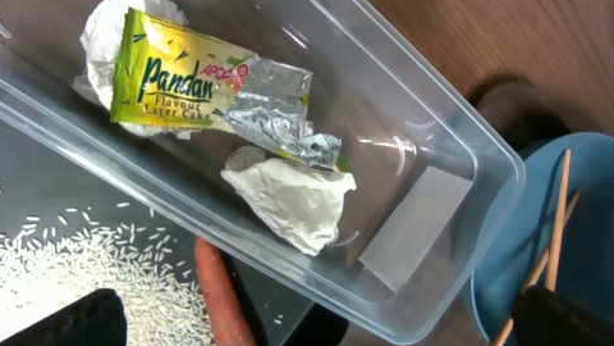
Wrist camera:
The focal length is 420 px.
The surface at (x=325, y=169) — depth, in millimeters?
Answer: Approximately 266 millimeters
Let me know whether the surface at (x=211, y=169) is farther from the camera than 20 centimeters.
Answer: Yes
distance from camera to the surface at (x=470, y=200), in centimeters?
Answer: Approximately 27.0 centimeters
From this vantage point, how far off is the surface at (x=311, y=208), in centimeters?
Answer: Approximately 26.9 centimeters
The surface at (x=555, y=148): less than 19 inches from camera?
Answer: Yes
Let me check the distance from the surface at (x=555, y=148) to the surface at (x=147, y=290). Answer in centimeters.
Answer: Approximately 32.9 centimeters
